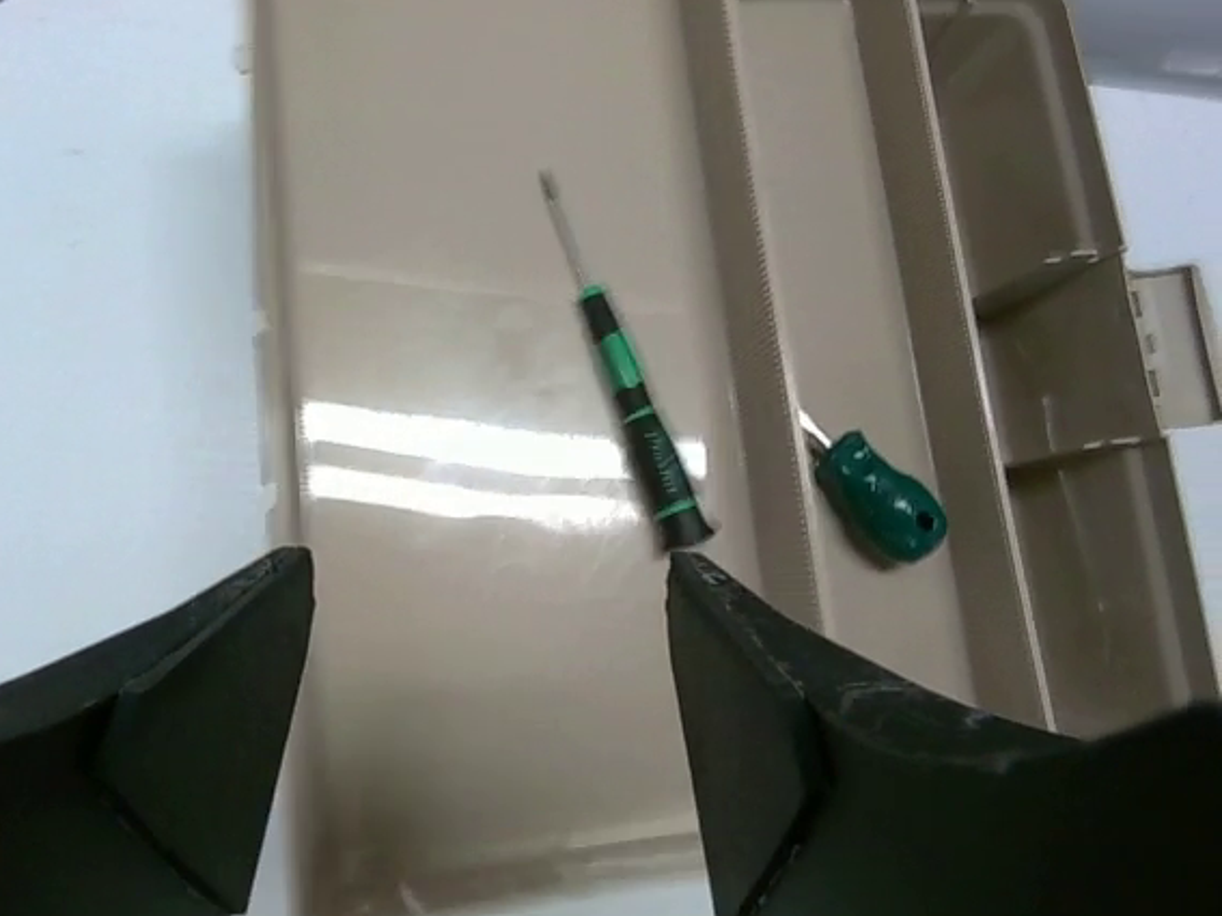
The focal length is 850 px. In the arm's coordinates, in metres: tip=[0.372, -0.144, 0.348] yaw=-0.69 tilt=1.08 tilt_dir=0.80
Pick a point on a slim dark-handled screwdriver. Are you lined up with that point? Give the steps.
Slim dark-handled screwdriver: at (664, 486)
Where the gripper would land if lowered vertically: (442, 601)
Offset right in the image: about 0.076 m
Offset up in the image: about 0.040 m
Image right, in the arm's axes = (cos(yaw), sin(yaw)) = (cos(-0.69), sin(-0.69)) = (0.771, -0.637)
Image up, in the arm's axes = (-sin(yaw), cos(yaw)) = (0.637, 0.771)
Move = offset right * image right + offset up * image up = 0.076 * (0.771, -0.637) + 0.040 * (0.637, 0.771) = (0.084, -0.018) m
Goal = tip + move = (0.372, -0.144) + (0.084, -0.018) = (0.456, -0.162) m
Distance to move = sqrt(0.084^2 + (-0.018)^2) = 0.086 m
Lined up (within 0.02 m)? 0.086 >= 0.02, so no
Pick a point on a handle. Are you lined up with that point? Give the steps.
Handle: at (899, 520)
Where the gripper would land if lowered vertically: (442, 601)
Offset right in the image: about 0.191 m
Offset up in the image: about 0.036 m
Image right, in the arm's axes = (cos(yaw), sin(yaw)) = (cos(-0.69), sin(-0.69)) = (0.771, -0.637)
Image up, in the arm's axes = (-sin(yaw), cos(yaw)) = (0.637, 0.771)
Move = offset right * image right + offset up * image up = 0.191 * (0.771, -0.637) + 0.036 * (0.637, 0.771) = (0.170, -0.094) m
Goal = tip + move = (0.372, -0.144) + (0.170, -0.094) = (0.542, -0.238) m
Distance to move = sqrt(0.170^2 + (-0.094)^2) = 0.194 m
Lined up (within 0.02 m)? 0.194 >= 0.02, so no
